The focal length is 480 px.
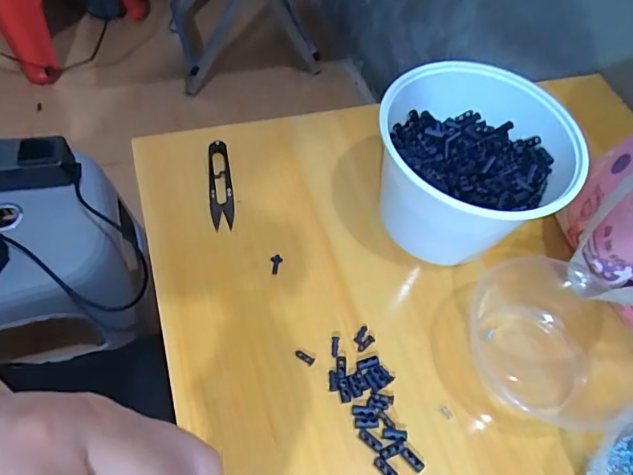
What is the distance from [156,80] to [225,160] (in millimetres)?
898

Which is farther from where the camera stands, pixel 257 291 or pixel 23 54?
pixel 23 54

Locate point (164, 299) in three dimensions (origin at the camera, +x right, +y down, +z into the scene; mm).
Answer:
(-129, 53, 401)

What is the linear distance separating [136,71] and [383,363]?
1.14 meters

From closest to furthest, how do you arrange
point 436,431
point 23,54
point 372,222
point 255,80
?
point 436,431
point 372,222
point 23,54
point 255,80

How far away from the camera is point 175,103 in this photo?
1.20 m

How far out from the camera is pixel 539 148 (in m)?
0.43

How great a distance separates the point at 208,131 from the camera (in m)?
0.49

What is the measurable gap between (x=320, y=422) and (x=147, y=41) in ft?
3.98

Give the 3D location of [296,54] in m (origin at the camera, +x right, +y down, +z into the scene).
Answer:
(-0.054, -0.493, 1.305)

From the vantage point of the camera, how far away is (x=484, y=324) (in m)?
0.42

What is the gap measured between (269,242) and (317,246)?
1.74 inches

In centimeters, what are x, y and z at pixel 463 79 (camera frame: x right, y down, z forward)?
(13.2, -14.1, 43.3)

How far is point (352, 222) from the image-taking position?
0.46m

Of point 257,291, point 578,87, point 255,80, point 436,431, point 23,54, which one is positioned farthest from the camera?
point 255,80

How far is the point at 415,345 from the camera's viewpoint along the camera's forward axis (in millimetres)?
404

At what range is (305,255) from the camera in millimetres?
438

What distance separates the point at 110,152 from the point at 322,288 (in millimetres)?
1002

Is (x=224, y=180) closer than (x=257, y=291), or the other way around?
(x=257, y=291)

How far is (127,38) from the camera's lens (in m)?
1.26

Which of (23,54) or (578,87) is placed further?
(23,54)

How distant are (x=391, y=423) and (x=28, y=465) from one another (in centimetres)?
28.0

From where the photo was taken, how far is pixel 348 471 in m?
0.34
